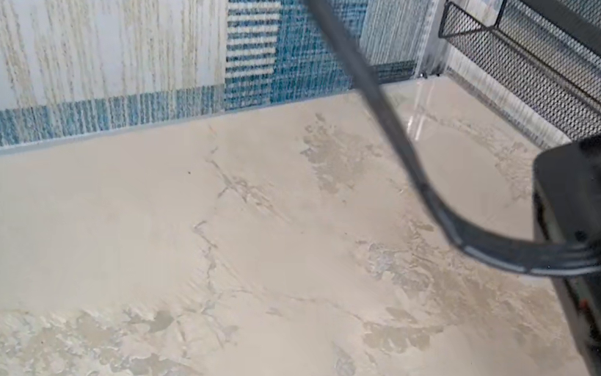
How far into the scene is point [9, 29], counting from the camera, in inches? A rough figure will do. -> That's 21 inches.
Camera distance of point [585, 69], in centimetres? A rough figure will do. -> 63 centimetres from the camera.
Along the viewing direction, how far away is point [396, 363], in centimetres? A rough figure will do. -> Point [396, 363] sits about 38 centimetres away.
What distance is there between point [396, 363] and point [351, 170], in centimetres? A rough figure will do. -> They're about 24 centimetres apart.
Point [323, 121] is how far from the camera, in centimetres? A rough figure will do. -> It's about 63 centimetres away.
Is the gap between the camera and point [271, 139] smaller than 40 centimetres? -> no
